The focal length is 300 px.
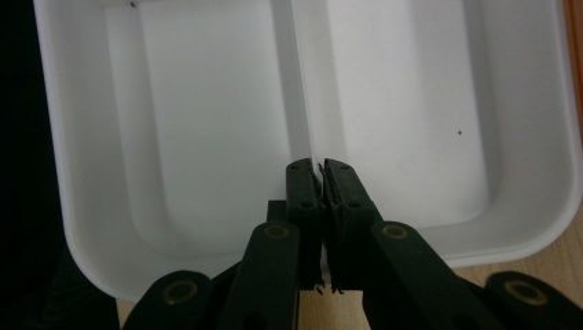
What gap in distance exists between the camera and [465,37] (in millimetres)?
99

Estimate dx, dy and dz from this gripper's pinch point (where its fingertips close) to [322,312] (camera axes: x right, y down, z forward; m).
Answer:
(0.003, 0.050, 0.001)

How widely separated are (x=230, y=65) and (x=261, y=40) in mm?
13

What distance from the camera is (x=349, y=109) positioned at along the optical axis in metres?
0.10

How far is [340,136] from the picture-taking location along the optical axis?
0.333ft

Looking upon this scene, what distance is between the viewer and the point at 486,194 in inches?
3.95

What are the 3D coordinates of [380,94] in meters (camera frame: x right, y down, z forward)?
(0.030, -0.024, 0.100)

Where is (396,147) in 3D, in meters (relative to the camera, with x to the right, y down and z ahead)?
(0.035, -0.006, 0.100)

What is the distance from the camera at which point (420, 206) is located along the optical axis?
10.0cm

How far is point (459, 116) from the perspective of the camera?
0.328 ft

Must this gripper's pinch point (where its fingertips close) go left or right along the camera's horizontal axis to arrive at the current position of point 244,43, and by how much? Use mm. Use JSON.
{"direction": "left", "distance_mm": 25}

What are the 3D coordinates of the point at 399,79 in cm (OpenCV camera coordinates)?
(3.6, -2.9, 10.0)

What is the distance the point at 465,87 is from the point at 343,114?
42 mm

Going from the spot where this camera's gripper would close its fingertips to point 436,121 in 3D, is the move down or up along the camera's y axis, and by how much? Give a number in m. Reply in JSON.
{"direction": "up", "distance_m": 0.021}

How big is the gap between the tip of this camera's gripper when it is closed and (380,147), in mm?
27

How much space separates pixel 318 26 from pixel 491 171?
3.00 inches

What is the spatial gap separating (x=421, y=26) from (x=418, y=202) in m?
0.06

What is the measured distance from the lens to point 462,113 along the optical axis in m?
0.10

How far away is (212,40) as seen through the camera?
0.331ft

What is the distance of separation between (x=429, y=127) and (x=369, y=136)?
0.02 m

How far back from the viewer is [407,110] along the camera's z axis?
3.94 inches
